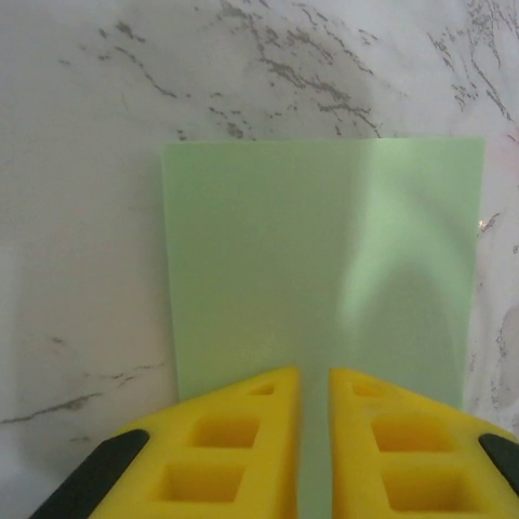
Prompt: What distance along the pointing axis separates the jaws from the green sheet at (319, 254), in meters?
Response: The green sheet at (319, 254): 0.011 meters.

